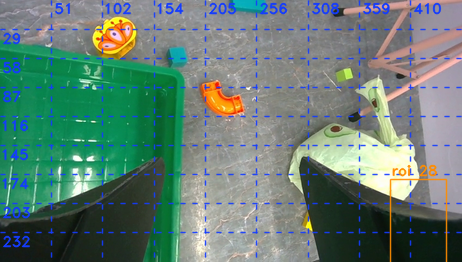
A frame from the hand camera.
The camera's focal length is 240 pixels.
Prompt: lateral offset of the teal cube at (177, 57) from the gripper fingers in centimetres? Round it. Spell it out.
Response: Nine centimetres left

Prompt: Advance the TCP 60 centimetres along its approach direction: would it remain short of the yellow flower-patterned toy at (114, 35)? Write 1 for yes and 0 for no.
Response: 0

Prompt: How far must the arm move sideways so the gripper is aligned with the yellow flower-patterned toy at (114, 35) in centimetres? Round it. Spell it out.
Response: Seventeen centimetres left

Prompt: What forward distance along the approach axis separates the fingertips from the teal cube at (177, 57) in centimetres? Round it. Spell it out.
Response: Twenty-five centimetres

